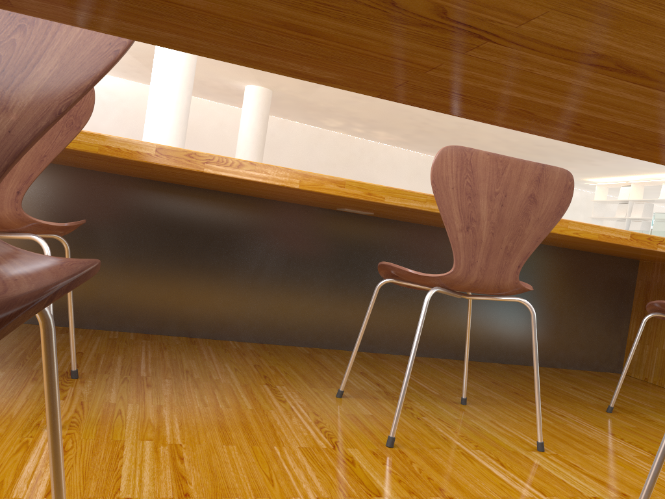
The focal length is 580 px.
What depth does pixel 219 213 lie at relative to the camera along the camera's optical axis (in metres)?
2.15

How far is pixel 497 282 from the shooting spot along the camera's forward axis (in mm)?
1397

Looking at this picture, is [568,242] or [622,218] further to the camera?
[622,218]

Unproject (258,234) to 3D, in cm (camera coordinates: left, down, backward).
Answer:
(28, -6, -220)

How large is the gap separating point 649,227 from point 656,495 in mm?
10439

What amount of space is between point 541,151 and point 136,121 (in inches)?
272

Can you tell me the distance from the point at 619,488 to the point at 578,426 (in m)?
0.47

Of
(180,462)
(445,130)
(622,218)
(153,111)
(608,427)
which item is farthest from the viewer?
(622,218)

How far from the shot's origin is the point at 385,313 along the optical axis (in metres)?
2.39

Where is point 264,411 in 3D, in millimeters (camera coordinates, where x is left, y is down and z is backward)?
(166, 396, -1409)

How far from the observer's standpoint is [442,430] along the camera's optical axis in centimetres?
147

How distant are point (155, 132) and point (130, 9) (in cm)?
585

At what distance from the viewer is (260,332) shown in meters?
2.23

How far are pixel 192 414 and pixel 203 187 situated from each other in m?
0.97

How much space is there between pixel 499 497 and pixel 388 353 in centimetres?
131

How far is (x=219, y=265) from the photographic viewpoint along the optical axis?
7.11ft

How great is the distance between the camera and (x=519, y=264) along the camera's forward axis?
1405mm

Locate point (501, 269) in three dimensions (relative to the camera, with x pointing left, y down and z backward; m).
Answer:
(-0.41, 0.05, -1.39)

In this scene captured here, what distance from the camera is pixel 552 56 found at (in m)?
0.31

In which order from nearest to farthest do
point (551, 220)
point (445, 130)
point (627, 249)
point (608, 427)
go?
1. point (551, 220)
2. point (608, 427)
3. point (627, 249)
4. point (445, 130)

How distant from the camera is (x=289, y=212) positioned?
2.24 metres

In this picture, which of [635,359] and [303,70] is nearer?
[303,70]

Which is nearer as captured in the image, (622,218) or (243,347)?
(243,347)
